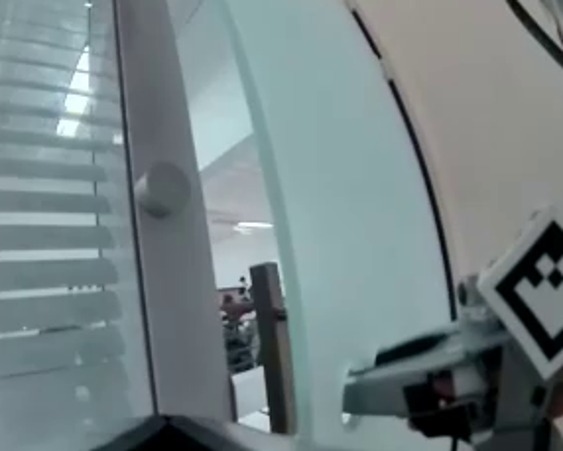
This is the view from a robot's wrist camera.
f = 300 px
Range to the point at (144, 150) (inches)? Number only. 5.9
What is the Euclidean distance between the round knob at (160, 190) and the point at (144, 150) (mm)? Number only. 27
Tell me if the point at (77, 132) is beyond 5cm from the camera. yes
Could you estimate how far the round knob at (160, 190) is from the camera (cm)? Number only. 14.5
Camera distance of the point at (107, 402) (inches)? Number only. 4.1
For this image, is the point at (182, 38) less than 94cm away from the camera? no
